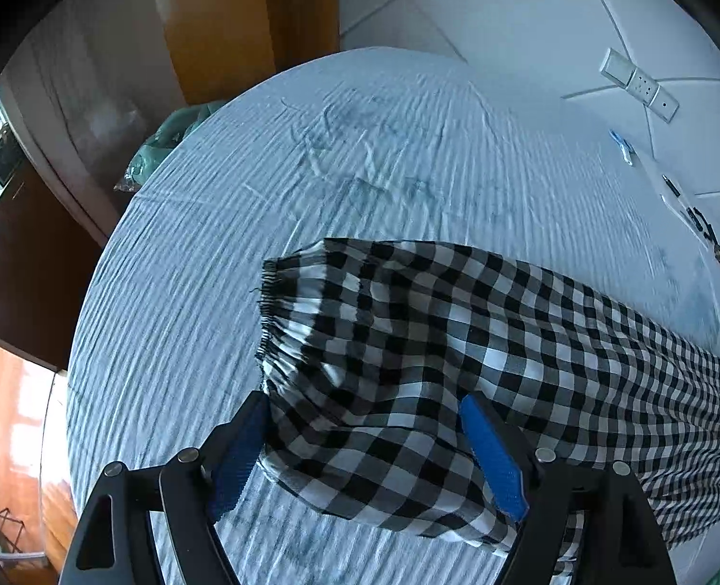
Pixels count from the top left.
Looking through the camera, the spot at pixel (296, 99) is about 32.8cm away.
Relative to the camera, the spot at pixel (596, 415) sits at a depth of 14.0cm.
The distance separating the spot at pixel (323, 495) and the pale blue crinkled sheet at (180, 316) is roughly 16.4cm.
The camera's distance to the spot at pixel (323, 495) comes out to 9.8cm.
